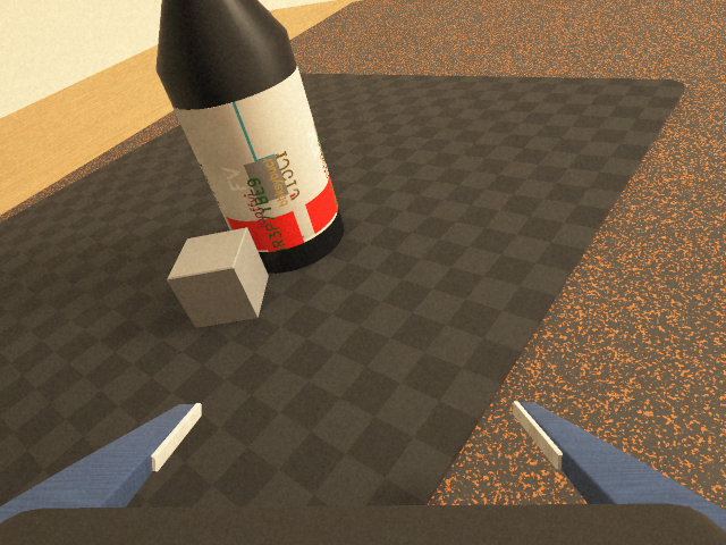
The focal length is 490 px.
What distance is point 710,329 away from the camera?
187 mm

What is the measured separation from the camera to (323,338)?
0.226 meters

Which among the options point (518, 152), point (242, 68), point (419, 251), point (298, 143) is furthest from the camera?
point (518, 152)

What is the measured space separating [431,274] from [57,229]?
30.9 centimetres

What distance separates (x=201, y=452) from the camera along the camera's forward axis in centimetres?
19.2

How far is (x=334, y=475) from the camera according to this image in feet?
0.565

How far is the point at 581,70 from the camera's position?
0.407m

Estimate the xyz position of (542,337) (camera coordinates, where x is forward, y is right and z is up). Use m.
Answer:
(0.202, 0.074, -0.027)

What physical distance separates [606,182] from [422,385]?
16.6 cm

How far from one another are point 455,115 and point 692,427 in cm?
28.8

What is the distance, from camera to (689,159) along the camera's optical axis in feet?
0.907

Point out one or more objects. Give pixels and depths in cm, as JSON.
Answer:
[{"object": "block", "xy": [219, 278], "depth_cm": 23.1}, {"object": "bottle", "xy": [250, 126], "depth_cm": 22.2}]

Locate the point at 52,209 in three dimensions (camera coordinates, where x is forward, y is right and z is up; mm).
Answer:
(419, -264, 54)

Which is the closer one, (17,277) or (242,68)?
(242,68)

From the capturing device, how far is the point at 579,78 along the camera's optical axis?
38.9cm

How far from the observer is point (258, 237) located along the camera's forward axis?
0.260 meters

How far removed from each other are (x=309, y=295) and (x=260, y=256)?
0.039 m
